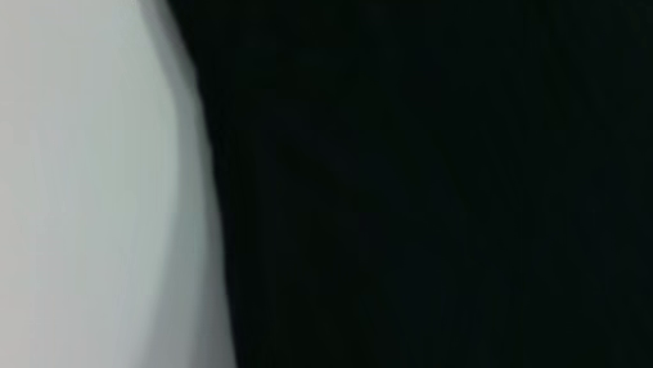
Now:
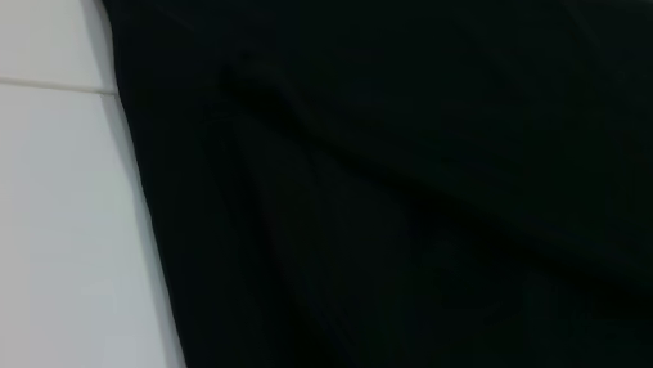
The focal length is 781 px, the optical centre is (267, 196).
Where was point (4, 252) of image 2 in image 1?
out of view
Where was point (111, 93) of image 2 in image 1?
out of view
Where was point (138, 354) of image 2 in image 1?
out of view
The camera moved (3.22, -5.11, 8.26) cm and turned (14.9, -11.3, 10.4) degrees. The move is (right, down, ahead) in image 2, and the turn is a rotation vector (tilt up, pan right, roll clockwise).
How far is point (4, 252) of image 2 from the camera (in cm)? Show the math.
In image 1: out of view, so can't triangulate
Estimated depth ≈ 23.6 cm
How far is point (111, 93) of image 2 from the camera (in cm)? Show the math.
In image 1: out of view, so can't triangulate
Estimated depth ≈ 31.3 cm
